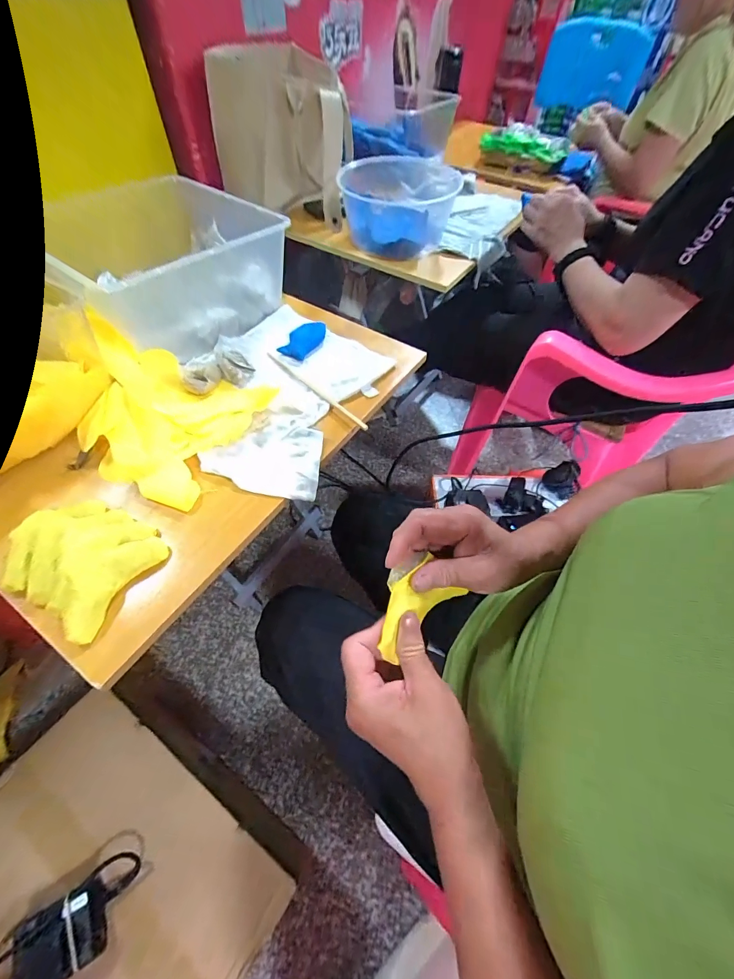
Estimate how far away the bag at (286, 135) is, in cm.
73.8
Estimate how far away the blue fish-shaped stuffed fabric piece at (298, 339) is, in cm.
59.7
